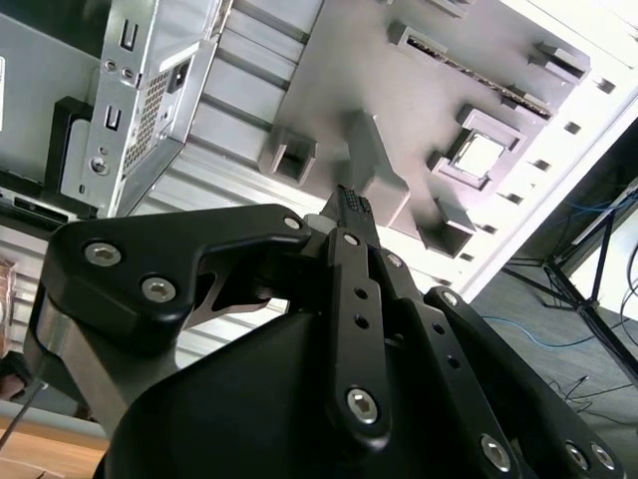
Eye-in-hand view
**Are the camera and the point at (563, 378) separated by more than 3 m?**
No.

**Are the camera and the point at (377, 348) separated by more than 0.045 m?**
Yes.

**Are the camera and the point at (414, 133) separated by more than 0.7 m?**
No.

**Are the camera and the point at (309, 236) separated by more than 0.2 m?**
No.

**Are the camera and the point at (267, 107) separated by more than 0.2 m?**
Yes.

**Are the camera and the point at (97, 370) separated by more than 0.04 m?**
Yes.

